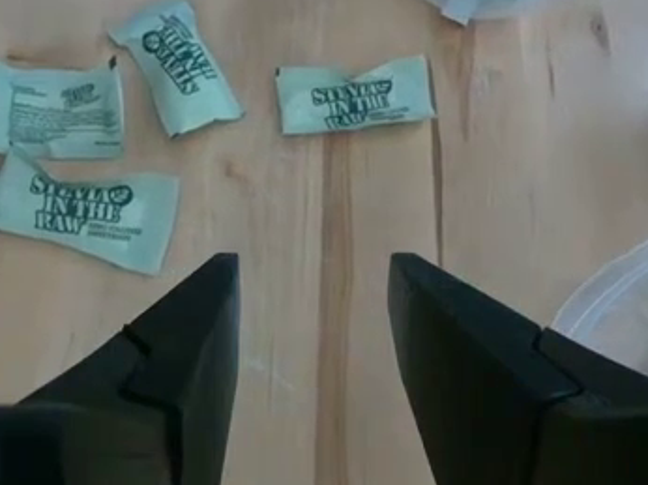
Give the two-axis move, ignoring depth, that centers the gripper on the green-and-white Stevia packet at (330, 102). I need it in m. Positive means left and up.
-0.012, 0.003
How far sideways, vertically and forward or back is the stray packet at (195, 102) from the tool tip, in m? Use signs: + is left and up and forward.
0.038, 0.006, 0.119
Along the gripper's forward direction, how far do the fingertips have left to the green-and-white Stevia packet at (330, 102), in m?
0.133
